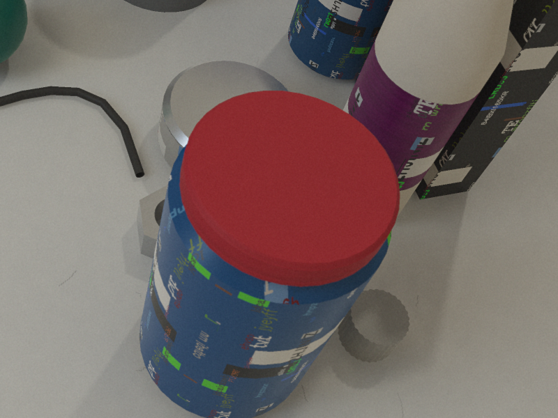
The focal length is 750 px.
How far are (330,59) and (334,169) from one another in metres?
0.244

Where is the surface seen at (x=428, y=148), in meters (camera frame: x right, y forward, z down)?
(0.080, 0.401, -0.032)

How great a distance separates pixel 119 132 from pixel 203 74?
62mm

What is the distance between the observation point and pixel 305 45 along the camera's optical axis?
1.677 ft

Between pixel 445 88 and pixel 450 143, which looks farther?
pixel 450 143

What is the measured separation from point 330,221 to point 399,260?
198 mm

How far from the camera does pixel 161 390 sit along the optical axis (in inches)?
14.46

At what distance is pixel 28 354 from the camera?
369 mm

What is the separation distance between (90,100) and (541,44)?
26.3 cm

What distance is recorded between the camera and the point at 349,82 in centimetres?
53.0

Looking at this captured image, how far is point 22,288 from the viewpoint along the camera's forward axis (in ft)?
1.271

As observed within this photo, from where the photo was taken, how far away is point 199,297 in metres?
0.282

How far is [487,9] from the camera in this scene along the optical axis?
0.334 metres

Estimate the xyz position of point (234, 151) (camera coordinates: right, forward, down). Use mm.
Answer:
(-16, 273, -21)

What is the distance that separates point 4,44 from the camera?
43.1 cm

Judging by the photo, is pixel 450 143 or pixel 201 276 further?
pixel 450 143

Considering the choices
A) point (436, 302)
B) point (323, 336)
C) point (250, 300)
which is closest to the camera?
point (250, 300)

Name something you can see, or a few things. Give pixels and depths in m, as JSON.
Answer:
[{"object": "cap", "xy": [374, 326], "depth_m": 0.397}, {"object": "jar", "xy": [262, 249], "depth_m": 0.252}]
